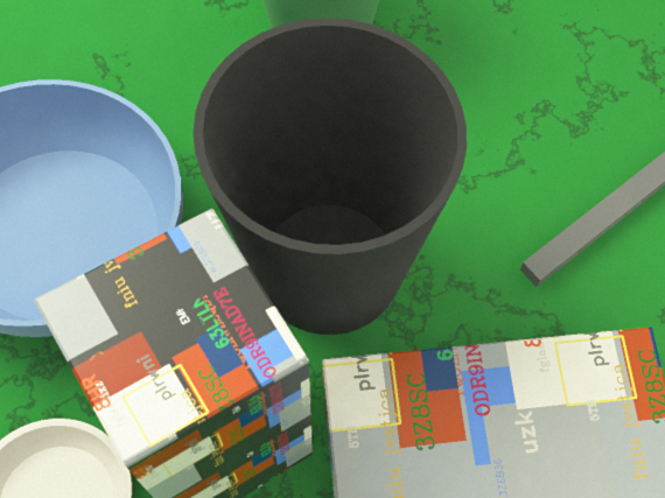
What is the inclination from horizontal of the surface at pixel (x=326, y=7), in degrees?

82

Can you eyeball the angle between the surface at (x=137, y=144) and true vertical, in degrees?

24

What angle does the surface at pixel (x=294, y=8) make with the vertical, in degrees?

8

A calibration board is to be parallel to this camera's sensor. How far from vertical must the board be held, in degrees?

66

